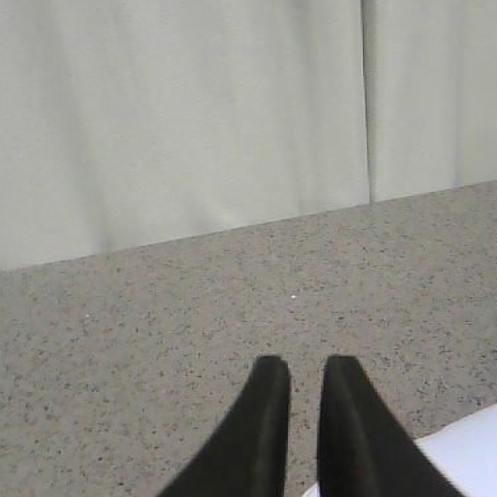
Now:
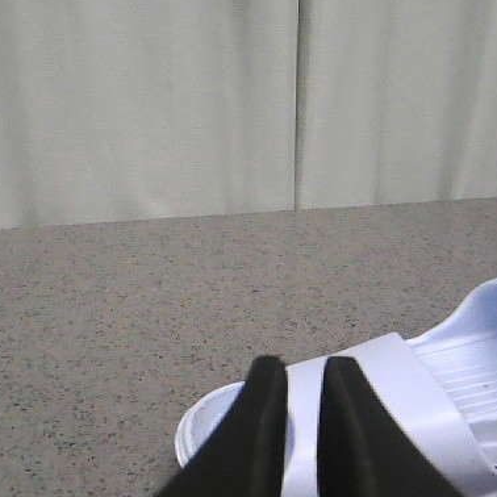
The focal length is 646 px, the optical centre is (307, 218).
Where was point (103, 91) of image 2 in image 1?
[164, 109]
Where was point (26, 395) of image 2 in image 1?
[129, 471]
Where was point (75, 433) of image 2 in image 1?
out of view
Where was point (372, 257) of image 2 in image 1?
[459, 260]
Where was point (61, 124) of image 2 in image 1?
[125, 147]
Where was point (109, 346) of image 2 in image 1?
[202, 402]
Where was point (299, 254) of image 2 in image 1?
[381, 264]
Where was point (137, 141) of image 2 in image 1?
[203, 155]
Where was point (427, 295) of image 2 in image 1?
out of view
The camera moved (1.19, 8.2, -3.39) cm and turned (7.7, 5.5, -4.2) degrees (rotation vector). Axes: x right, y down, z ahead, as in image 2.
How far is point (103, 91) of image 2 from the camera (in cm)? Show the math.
Match in image 1: (164, 109)
Lens distortion: small
With the camera's turn undone = (164, 109) rotated by (-7.7, -5.5, 4.2) degrees = (105, 183)
Disparity in y = 183 - 91 = 92 px
Pixels from centre = 183 - 218 = -35 px
Depth = (focal length * move down - pixels from centre * move ahead) / disparity = (646 * 8.2 - (-35) * (-3.39)) / 92 = (5297.2 - 118.65) / 92 = 5178.55 / 92 = 56.3 cm
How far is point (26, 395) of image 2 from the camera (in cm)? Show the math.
Match in image 1: (129, 471)
Lens distortion: small
With the camera's turn undone = (129, 471) rotated by (-7.7, -5.5, 4.2) degrees = (22, 571)
Disparity in y = 571 - 395 = 176 px
Pixels from centre = 571 - 218 = 353 px
Depth = (focal length * move down - pixels from centre * move ahead) / disparity = (646 * 8.2 - 353 * (-3.39)) / 176 = (5297.2 - (-1196.67)) / 176 = 6493.87 / 176 = 36.9 cm
